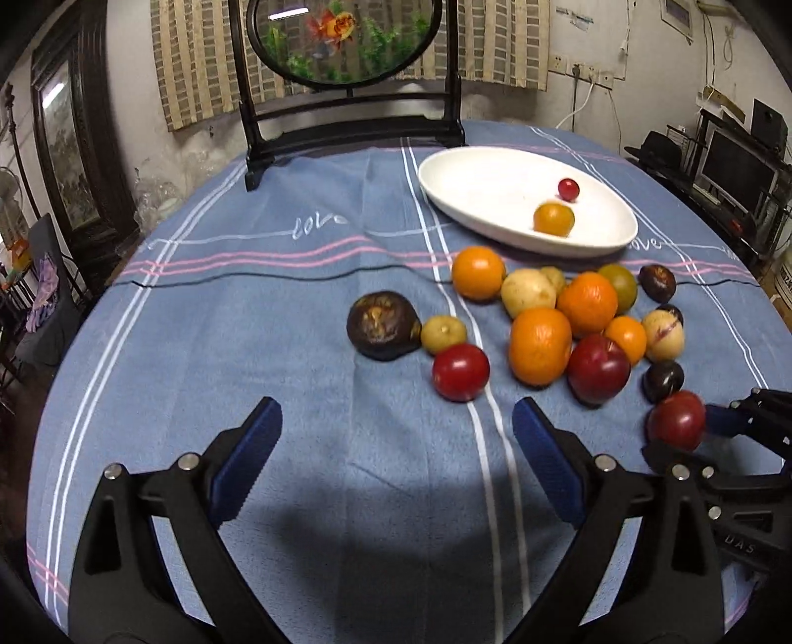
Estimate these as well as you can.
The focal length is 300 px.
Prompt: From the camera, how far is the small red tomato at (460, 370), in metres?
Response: Approx. 0.149 m

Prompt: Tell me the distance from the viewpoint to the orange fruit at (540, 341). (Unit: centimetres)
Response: Approx. 14.5 cm

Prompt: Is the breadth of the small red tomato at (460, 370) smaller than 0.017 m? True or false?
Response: False

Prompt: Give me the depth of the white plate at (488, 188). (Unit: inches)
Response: Approx. 13.1 in

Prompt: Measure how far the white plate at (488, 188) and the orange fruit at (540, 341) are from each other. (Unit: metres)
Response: Approx. 0.253 m

